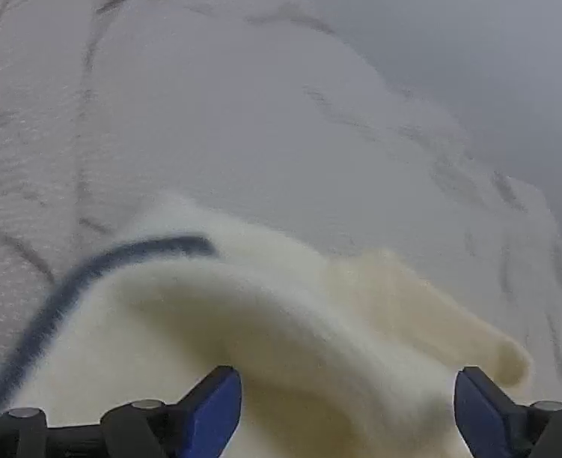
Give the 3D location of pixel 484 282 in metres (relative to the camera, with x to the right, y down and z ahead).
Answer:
(0.211, 0.055, 0.559)

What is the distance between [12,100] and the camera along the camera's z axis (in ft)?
0.990

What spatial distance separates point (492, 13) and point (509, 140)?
11.47 inches

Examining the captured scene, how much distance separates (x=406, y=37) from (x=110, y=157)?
0.995 m

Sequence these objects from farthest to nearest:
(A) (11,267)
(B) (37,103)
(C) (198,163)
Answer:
1. (C) (198,163)
2. (B) (37,103)
3. (A) (11,267)

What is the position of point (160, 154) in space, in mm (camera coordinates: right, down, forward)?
(-81, -50, 370)

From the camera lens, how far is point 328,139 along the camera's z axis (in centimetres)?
53.8

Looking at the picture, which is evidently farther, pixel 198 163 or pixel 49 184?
pixel 198 163

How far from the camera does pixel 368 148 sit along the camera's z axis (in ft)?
1.909

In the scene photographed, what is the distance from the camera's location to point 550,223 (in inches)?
31.16

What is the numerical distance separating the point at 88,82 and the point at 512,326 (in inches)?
18.12

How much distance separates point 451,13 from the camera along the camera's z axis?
111.5cm

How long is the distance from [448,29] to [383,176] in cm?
73.1

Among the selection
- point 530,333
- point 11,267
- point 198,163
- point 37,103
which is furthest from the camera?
point 530,333

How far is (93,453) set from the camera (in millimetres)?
92

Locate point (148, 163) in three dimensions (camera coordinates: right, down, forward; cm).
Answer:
(-8.6, -4.2, 35.5)

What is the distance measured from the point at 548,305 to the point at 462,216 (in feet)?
0.545

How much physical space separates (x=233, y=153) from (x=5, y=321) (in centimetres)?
23.6

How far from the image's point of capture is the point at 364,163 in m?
0.548

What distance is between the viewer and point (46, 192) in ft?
0.904

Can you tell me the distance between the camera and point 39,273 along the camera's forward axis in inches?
9.67

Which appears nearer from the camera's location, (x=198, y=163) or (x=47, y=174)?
(x=47, y=174)
